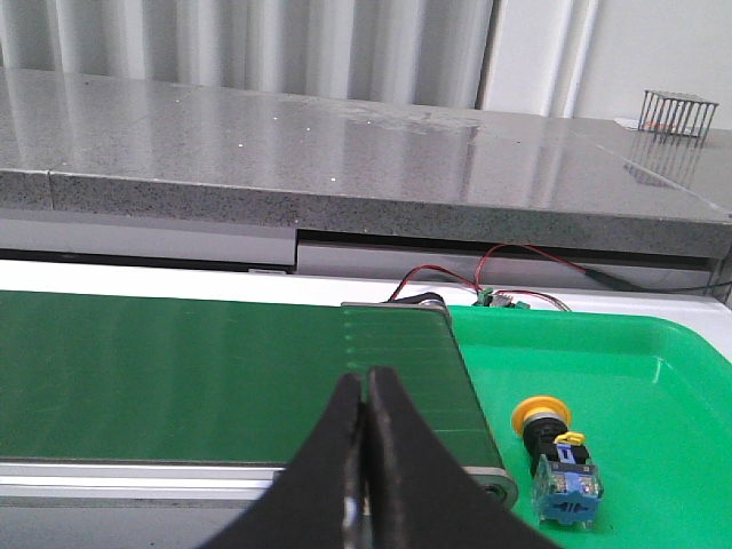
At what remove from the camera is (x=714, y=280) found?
0.607 m

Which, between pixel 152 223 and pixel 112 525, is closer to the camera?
pixel 112 525

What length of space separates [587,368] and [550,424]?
0.444 feet

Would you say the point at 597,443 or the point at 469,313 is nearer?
the point at 597,443

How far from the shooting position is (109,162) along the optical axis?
0.560 meters

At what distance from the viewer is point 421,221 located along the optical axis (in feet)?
1.816

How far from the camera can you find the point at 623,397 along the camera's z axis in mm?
440

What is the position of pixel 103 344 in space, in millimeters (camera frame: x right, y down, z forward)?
(-152, 49, 333)

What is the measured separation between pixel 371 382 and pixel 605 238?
1.730ft

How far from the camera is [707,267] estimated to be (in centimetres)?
60.5

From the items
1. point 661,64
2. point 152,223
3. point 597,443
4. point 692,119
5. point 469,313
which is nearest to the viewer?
point 597,443

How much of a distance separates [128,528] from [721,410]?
1.342 feet

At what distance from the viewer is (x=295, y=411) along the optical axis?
0.294m

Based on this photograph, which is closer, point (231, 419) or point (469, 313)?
point (231, 419)

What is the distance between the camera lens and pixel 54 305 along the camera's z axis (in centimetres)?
36.6

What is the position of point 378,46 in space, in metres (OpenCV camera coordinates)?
(0.030, -0.408, 1.075)

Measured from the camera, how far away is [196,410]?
28.9 centimetres

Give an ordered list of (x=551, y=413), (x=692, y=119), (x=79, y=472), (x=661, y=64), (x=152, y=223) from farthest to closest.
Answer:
1. (x=661, y=64)
2. (x=692, y=119)
3. (x=152, y=223)
4. (x=551, y=413)
5. (x=79, y=472)

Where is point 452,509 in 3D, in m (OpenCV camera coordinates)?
(0.011, 0.029, 0.067)

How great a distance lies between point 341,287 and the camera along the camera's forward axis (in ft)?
1.861

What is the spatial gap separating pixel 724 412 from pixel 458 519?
0.448m

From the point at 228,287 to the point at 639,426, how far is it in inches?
14.57

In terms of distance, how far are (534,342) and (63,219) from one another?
17.81 inches
